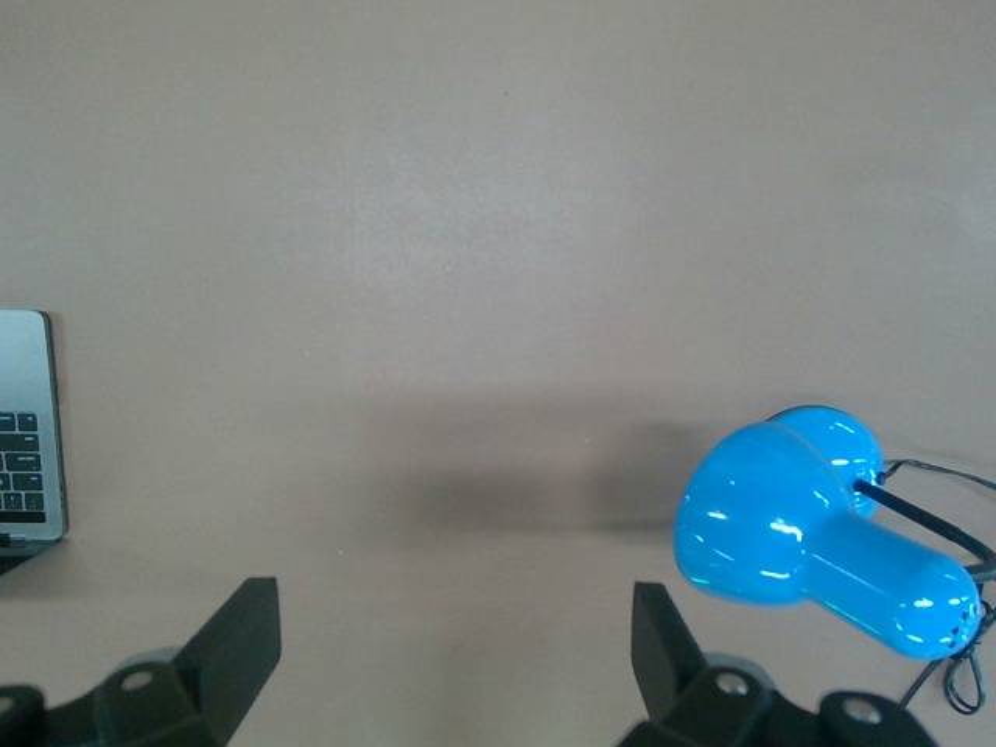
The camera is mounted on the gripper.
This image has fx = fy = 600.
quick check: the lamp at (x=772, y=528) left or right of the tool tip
right
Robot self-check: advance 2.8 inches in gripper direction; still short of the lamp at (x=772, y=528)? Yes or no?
yes
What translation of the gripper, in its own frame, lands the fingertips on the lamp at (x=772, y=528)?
right by 6.2 inches, down by 1.6 inches, forward by 6.1 inches
